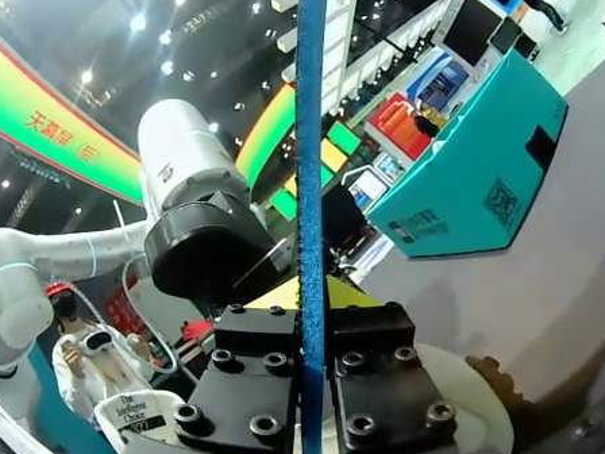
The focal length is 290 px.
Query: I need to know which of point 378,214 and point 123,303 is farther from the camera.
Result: Point 123,303 lies farther out.
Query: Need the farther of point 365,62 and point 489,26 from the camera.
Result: Point 365,62 is farther.
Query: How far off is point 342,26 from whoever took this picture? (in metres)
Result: I'd say 6.62 meters.
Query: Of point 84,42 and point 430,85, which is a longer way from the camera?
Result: It would be point 430,85.
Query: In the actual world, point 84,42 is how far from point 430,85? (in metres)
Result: Approximately 8.83 meters.
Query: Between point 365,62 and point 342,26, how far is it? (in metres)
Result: Straight line: 1.52 meters.
